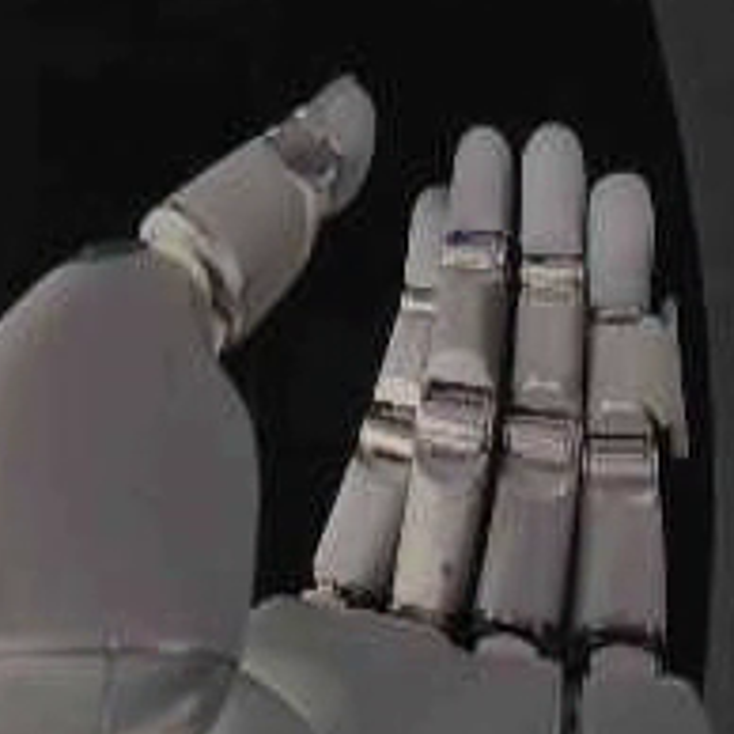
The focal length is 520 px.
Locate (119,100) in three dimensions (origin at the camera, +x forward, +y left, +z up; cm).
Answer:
(52.7, 28.8, 25.2)

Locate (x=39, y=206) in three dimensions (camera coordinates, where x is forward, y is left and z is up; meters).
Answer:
(0.518, 0.386, 0.150)

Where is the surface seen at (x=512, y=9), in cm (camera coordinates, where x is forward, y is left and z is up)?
(42.4, -14.2, 25.9)

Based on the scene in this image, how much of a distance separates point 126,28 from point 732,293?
0.674 m

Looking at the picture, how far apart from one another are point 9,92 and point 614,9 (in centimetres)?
73.3

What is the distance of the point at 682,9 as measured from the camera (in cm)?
32.6

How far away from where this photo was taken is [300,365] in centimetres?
49.3

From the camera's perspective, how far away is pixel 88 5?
542 millimetres

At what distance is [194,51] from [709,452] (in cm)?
60.9

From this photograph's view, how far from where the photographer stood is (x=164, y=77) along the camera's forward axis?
0.531 metres

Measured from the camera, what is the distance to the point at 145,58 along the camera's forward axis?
21.16 inches

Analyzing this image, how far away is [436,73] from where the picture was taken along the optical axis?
0.437 m

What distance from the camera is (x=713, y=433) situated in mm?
356

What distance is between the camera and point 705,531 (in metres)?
0.352

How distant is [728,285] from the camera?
0.326 metres
